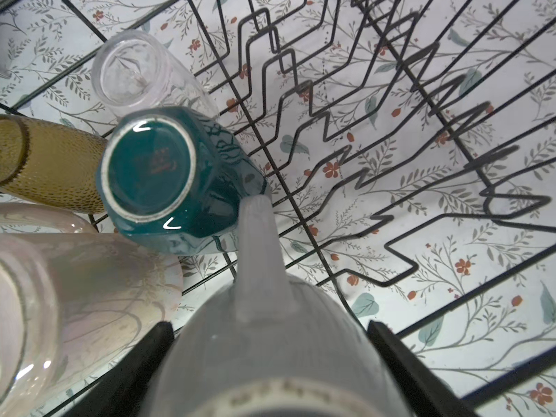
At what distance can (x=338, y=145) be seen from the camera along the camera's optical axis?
23.9 cm

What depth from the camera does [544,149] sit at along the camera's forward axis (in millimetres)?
221

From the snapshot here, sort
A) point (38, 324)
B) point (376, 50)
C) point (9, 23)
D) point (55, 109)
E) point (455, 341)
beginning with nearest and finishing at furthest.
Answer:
point (38, 324), point (455, 341), point (376, 50), point (55, 109), point (9, 23)

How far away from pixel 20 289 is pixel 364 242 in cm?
23.4

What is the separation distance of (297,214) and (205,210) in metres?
0.14

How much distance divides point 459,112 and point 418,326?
0.635ft

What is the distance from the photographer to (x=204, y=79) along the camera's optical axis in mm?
263

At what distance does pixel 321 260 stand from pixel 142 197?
0.556ft

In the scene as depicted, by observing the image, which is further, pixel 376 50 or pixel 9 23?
pixel 9 23

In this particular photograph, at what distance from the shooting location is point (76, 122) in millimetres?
274

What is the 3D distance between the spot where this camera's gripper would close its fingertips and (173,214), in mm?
64

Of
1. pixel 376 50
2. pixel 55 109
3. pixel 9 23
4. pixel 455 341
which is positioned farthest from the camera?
pixel 9 23

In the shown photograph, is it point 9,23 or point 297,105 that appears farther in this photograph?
point 9,23

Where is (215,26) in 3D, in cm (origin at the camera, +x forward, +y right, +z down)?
(26.8, -7.4, -20.0)

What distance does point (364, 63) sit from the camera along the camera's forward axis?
0.24m

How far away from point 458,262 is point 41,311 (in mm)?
293

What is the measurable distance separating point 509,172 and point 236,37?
305 mm

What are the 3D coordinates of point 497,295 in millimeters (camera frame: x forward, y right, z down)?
(212, 192, 71)

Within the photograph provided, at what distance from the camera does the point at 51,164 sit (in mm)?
166

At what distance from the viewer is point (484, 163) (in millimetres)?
224

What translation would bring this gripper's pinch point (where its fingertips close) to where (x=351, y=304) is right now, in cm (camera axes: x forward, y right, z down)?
(12.6, 7.0, 3.5)

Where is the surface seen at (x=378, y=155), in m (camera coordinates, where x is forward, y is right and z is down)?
(0.234, 0.099, -0.050)

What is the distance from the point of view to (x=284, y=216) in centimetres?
23.6

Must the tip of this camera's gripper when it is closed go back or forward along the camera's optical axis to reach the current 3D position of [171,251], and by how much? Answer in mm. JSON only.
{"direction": "forward", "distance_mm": 28}

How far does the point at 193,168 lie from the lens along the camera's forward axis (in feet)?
0.34

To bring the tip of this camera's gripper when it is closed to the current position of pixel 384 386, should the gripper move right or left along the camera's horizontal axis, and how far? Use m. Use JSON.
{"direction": "right", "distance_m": 0.032}

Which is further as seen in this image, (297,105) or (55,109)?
(55,109)
